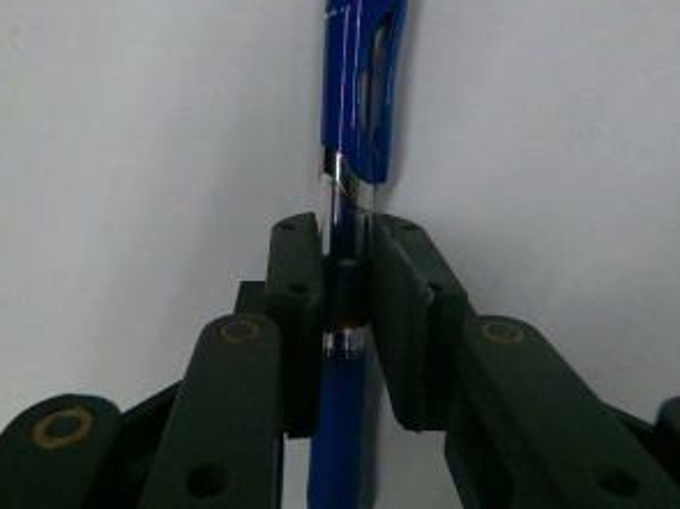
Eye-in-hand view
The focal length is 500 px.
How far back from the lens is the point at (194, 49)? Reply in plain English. In camera coordinates, the point at (194, 49) has a depth of 11cm.
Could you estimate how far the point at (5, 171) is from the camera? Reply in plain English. Looking through the camera, the point at (5, 171) is about 13cm away.
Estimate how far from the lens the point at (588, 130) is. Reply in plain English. The point at (588, 130) is at a depth of 10cm.
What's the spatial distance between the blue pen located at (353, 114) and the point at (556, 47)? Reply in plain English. The 3D distance between the blue pen located at (353, 114) and the point at (556, 47) comes to 4cm.
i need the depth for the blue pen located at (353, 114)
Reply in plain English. The z-distance from the camera to the blue pen located at (353, 114) is 9cm.
